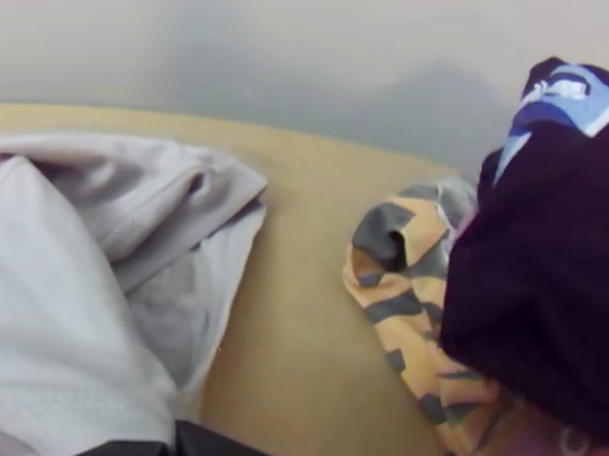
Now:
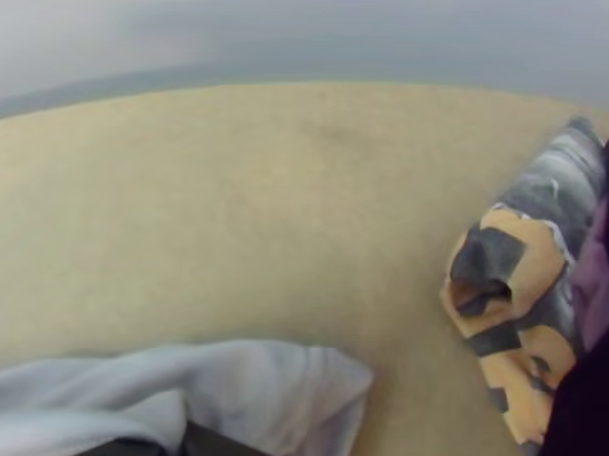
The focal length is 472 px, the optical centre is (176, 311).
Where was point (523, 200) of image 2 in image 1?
[414, 194]
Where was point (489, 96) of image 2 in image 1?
[391, 156]
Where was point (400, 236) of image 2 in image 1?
[307, 234]
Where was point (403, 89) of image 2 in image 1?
[320, 140]
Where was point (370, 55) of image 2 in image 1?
[296, 124]
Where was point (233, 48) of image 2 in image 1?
[185, 96]
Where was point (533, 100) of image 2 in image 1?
[428, 165]
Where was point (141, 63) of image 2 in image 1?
[107, 92]
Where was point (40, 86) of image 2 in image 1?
[15, 92]
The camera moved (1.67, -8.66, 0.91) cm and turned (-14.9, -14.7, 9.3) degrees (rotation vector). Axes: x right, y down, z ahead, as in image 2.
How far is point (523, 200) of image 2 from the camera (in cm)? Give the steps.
Same point in image 1: (414, 194)
Lens distortion: too large to triangulate
Depth ≈ 14.2 cm
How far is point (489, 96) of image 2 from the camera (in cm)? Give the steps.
Same point in image 1: (391, 156)
Lens distortion: too large to triangulate
Depth ≈ 20.8 cm
